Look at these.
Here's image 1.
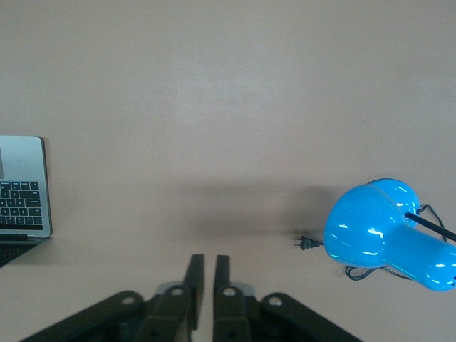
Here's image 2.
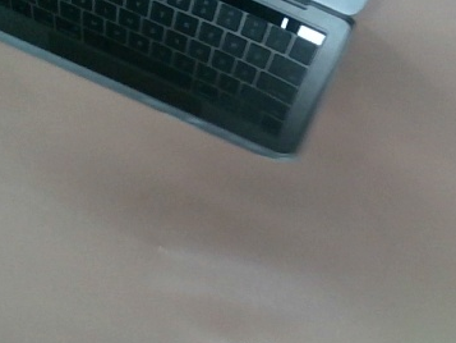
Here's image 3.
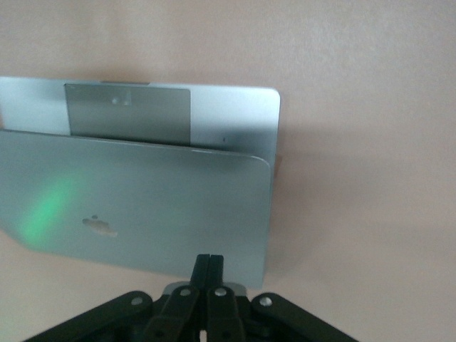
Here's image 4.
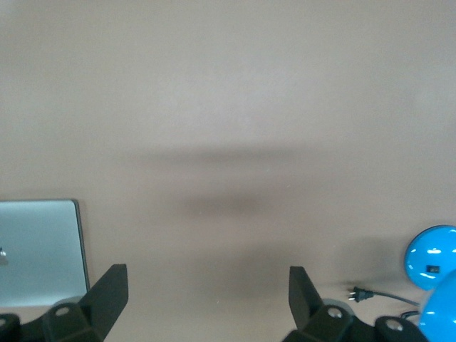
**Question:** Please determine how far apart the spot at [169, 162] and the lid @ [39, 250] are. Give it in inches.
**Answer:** 11.8

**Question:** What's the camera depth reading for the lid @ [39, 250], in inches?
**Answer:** 20.3

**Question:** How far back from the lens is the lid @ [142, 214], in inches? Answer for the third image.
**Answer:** 11.5

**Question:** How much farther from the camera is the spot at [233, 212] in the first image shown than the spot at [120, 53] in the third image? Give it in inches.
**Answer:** 12.1

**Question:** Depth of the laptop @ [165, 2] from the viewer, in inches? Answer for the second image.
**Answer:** 14.0

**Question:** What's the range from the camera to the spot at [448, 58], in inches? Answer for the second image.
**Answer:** 12.5

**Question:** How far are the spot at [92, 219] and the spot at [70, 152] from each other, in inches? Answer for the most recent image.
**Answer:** 5.1

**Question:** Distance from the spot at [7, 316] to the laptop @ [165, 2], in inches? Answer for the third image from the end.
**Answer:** 16.2

